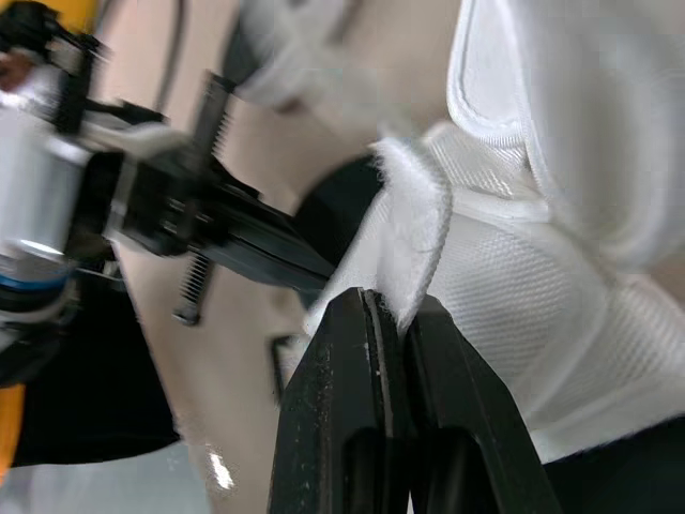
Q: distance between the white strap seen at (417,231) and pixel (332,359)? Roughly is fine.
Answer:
1 inch
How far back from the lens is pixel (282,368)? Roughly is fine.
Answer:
9 inches
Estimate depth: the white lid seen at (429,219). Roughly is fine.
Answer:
I can't find the white lid in this picture.
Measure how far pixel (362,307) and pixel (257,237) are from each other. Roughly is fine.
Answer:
4 inches
